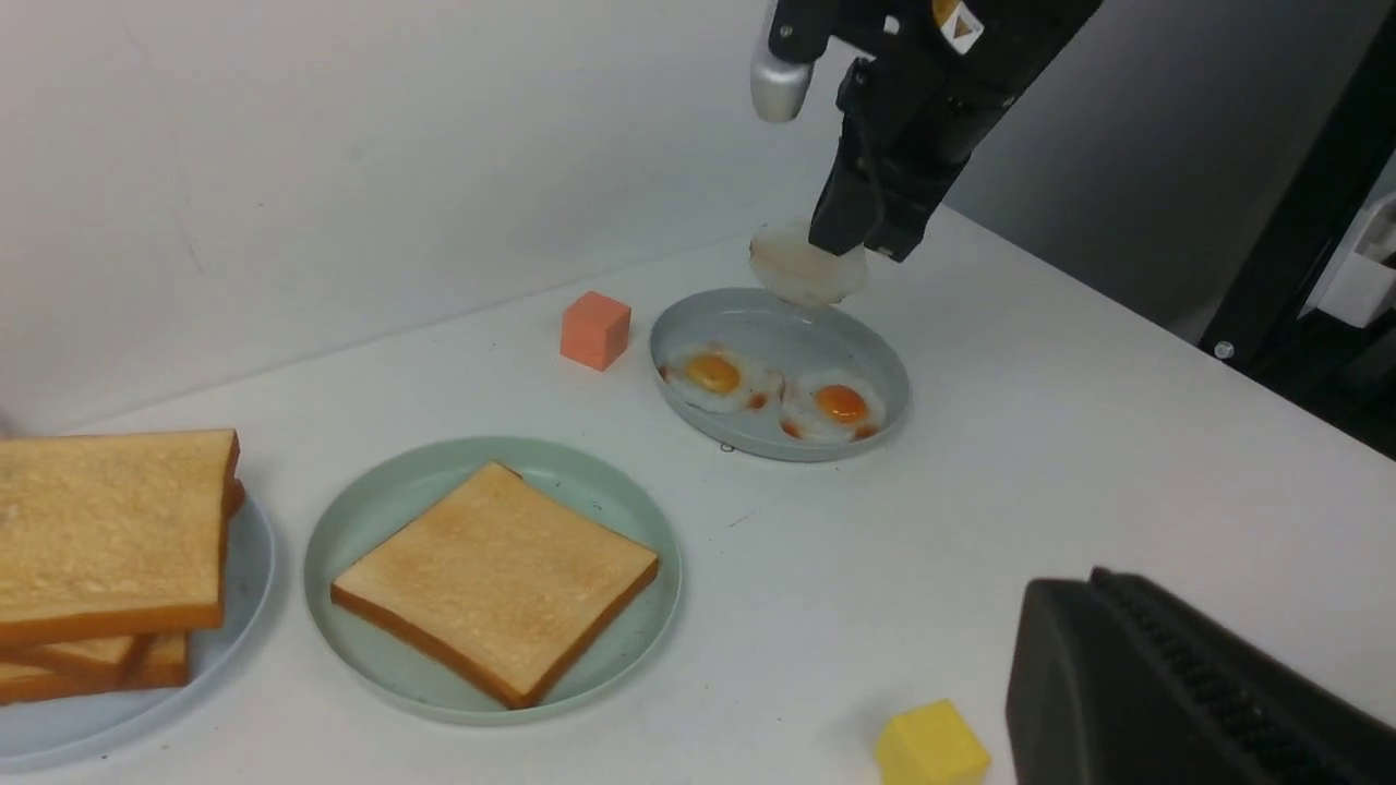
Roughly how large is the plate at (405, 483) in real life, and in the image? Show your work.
Actual size ≈ 18.9 cm
Opposite edges: (304, 581), (680, 581)
Size in pixels = 680 − 304 = 376 px
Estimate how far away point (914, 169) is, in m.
0.43
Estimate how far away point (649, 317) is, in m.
0.74
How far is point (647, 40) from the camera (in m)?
0.67
